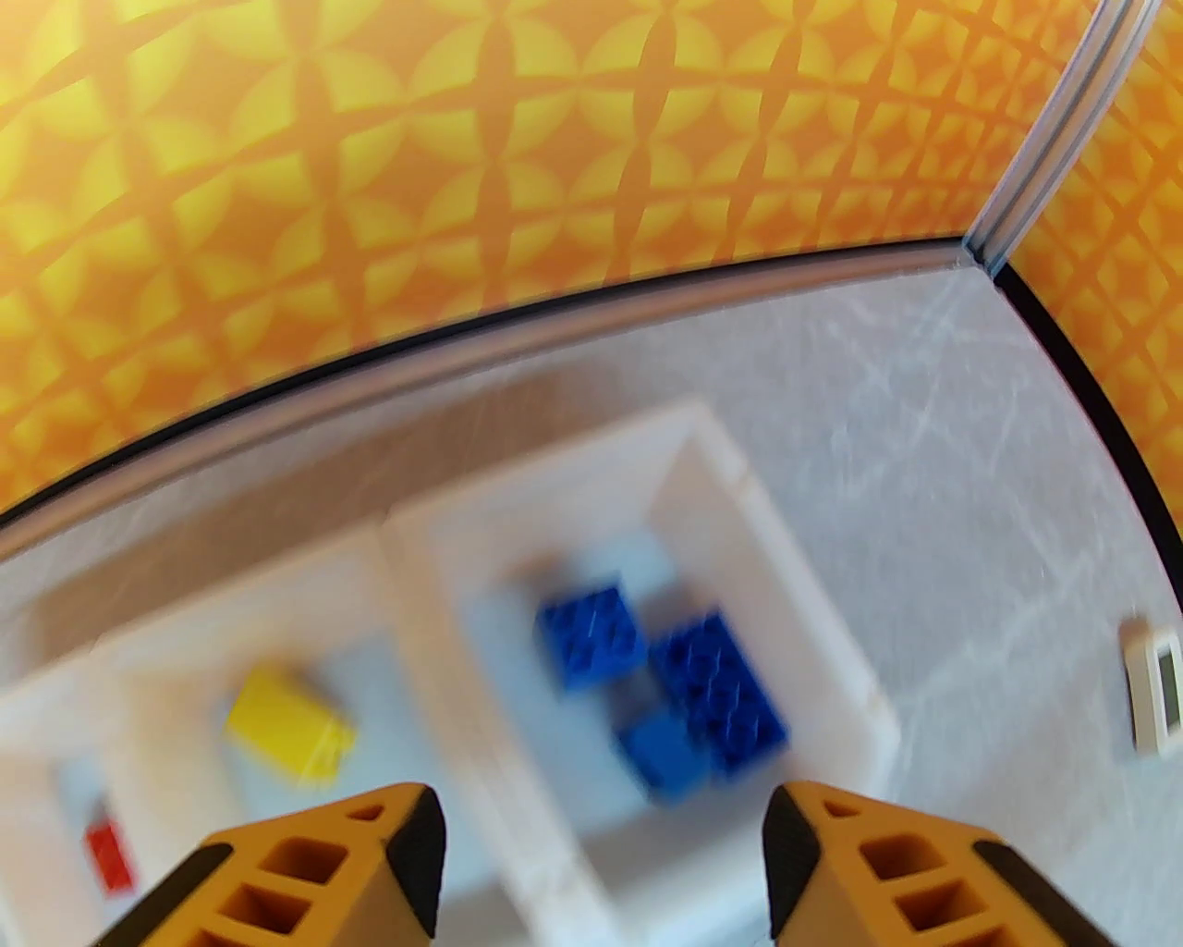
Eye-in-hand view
<question>A sideways reach starts at the yellow lego at column 281, row 725 and ends at the dark blue square lego at column 593, row 639. Which image direction is that, right or left?
A. right
B. left</question>
<answer>A</answer>
<question>Which way does the dark blue square lego at column 593, row 639 slide in the picture if it's pulled toward the yellow lego at column 281, row 725, right or left?
A. right
B. left</question>
<answer>B</answer>
